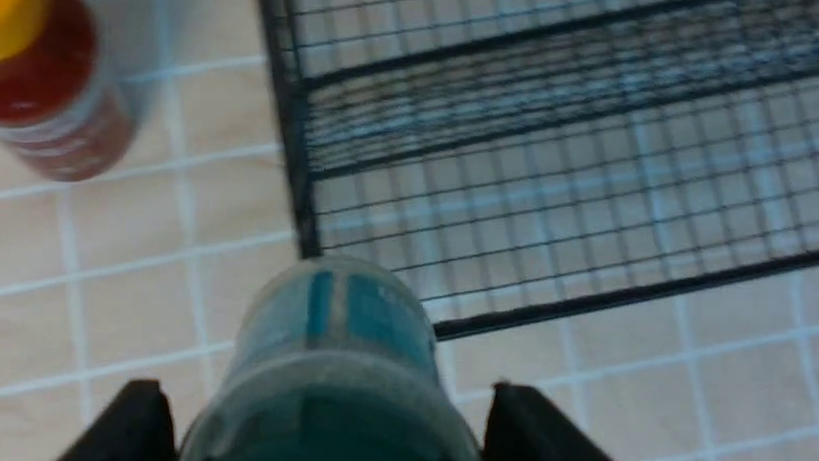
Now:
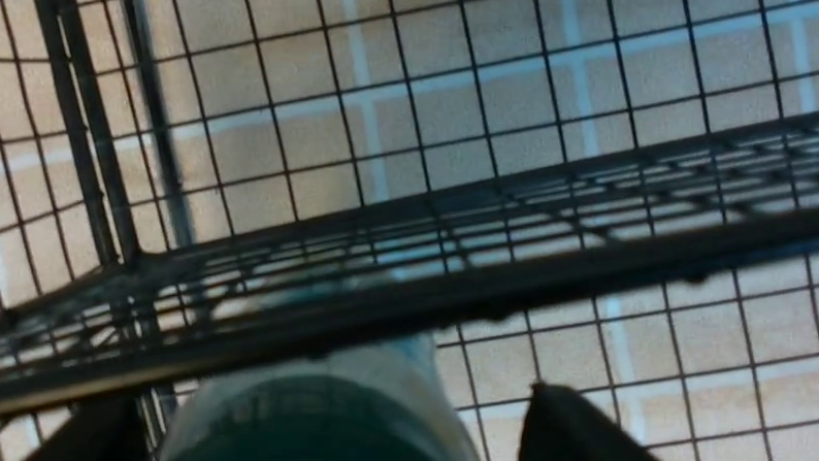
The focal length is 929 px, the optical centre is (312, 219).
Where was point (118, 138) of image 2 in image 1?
[259, 151]
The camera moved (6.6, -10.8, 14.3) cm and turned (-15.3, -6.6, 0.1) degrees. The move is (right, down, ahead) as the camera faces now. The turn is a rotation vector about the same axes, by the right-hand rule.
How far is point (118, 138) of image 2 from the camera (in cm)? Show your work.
Match in image 1: (259, 151)
Lens distortion: small
Without the rotation = (259, 151) rotated by (15.3, 6.6, -0.1) degrees = (366, -110)
Shift in x = 366 - 118 = 248 px
Pixels from centre = 366 - 312 = 54 px
Depth = (focal length × move right - pixels from centre × move ahead) / shift = (929 × 6.6 - 54 × 14.3) / 248 = (6131.4 - 772.2) / 248 = 5359.2 / 248 = 21.6 cm
